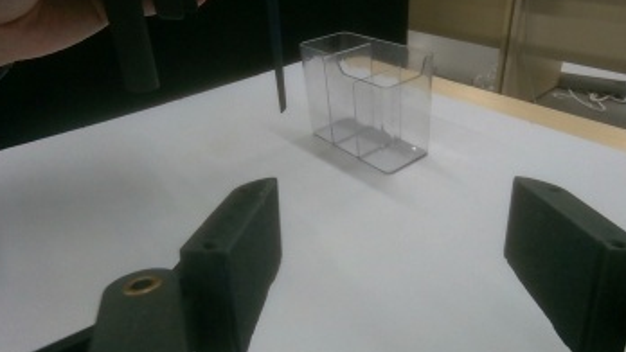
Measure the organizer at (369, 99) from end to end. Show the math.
True size ≈ 12.5 cm
Opposite edges: (361, 161), (367, 37)
Apparent size = √((367 - 361)² + (161 - 37)²) = 124 px
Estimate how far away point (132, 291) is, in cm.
6.3
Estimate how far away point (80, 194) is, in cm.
35.9
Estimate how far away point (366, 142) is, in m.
0.365
